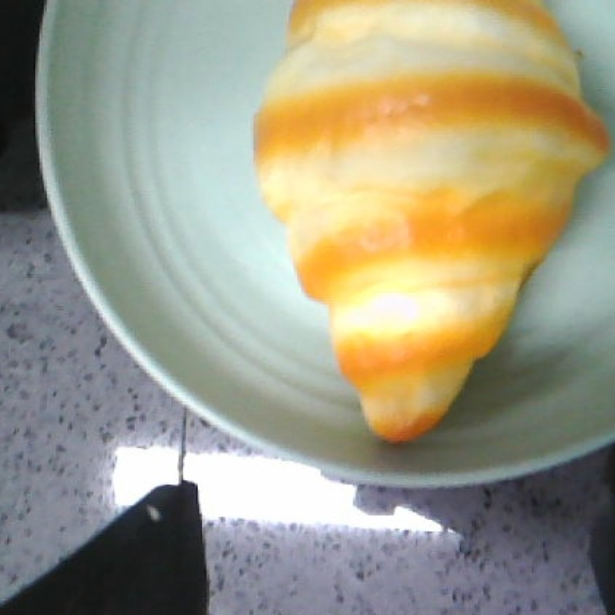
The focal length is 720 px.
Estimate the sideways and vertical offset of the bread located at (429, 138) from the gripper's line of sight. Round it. 0 inches right / 2 inches up
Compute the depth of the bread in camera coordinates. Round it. 6 inches
